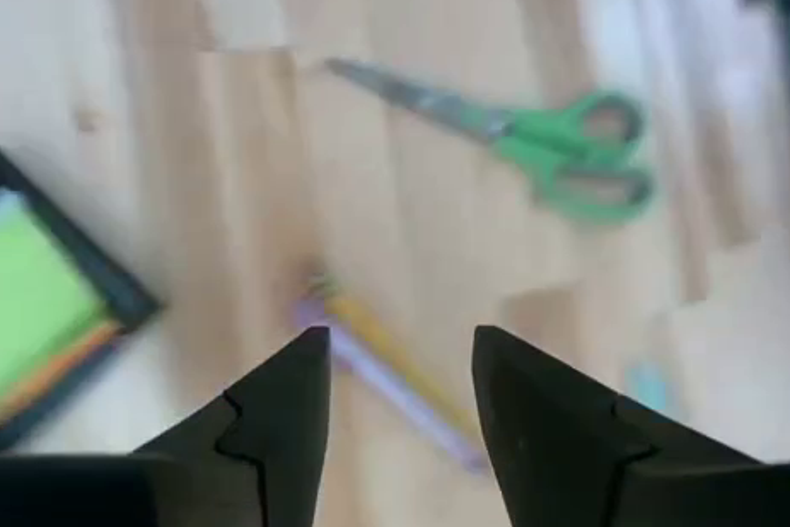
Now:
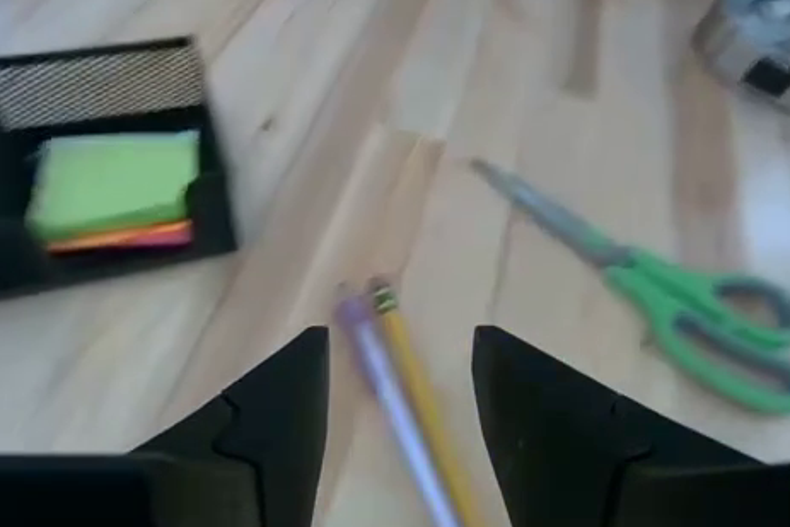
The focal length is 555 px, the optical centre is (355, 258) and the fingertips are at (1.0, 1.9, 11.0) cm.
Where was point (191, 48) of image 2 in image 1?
out of view
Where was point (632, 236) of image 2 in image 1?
[500, 87]
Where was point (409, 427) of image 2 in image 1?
[396, 386]
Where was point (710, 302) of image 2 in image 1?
[575, 137]
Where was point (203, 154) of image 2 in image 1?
[48, 219]
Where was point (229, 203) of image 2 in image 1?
[120, 265]
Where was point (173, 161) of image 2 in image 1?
[24, 247]
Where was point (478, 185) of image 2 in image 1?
[342, 86]
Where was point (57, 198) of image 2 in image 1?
out of view
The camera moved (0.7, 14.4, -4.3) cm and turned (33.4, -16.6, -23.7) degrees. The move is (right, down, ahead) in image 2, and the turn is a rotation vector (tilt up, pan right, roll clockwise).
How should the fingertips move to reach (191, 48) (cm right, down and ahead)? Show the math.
Same point in image 1: out of view, so can't triangulate
Depth ~ 28.4 cm
Right of the camera = (x - centre x) * depth / focal length = (191 - 355) * 28.4 / 555 = -8.4 cm
Down from the camera = (y - centre y) * depth / focal length = (48 - 258) * 28.4 / 555 = -10.7 cm
Offset = (right, down, depth) - fingertips = (-8.4, -10.7, 28.4) - (1.0, 1.9, 11.0) = (-9.4, -12.6, 17.4) cm
Between the fingers? no
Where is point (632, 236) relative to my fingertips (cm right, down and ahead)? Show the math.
Same point in image 1: (500, 87)
Lens distortion: small
With the camera's turn undone = (500, 87) rotated by (-33.4, 16.6, 23.7) degrees = (694, 539)
Disparity in y = 539 - 236 = 303 px
Pixels from centre = 539 - 258 = 281 px
Depth = (focal length * move down - pixels from centre * move ahead) / disparity = (555 * 14.4 - 281 * (-4.3)) / 303 = (7992 - (-1208.3)) / 303 = 9200.3 / 303 = 30.4 cm
Right of the camera = (x - centre x) * depth / focal length = (632 - 355) * 30.4 / 555 = 15.2 cm
Down from the camera = (y - centre y) * depth / focal length = (236 - 258) * 30.4 / 555 = -1.2 cm
Offset = (right, down, depth) - fingertips = (15.2, -1.2, 30.4) - (1.0, 1.9, 11.0) = (14.2, -3.1, 19.4) cm
Between the fingers? no
